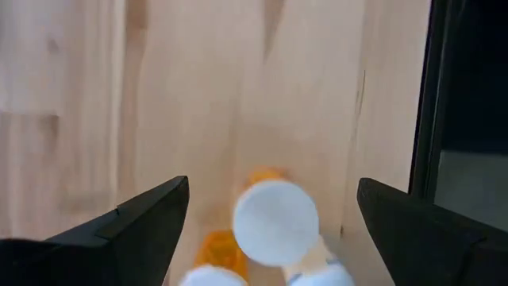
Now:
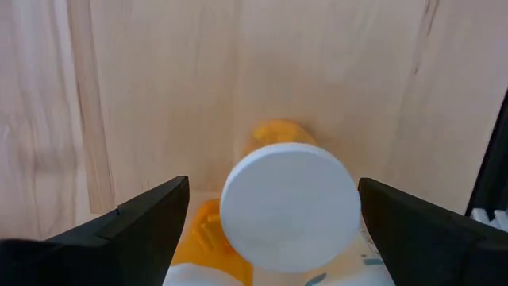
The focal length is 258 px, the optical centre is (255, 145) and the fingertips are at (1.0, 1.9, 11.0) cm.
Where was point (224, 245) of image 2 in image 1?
[230, 258]
